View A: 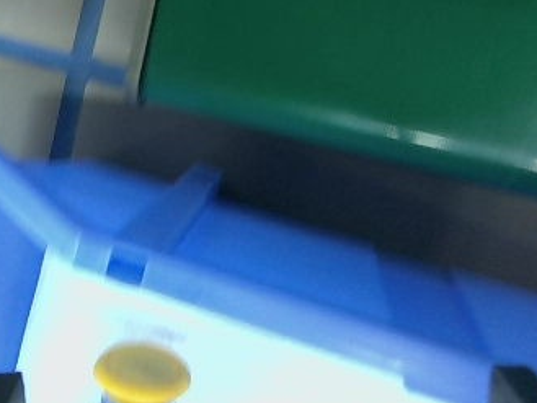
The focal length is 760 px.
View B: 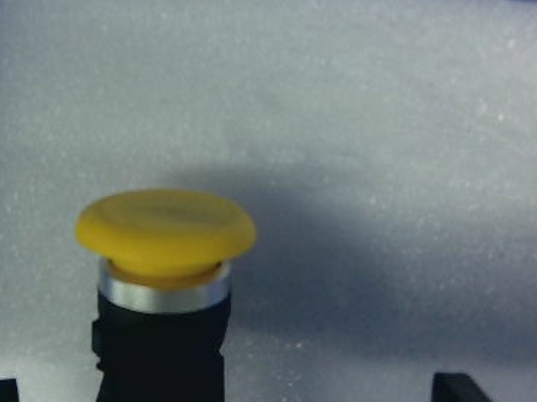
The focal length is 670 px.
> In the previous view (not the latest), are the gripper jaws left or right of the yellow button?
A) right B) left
A) right
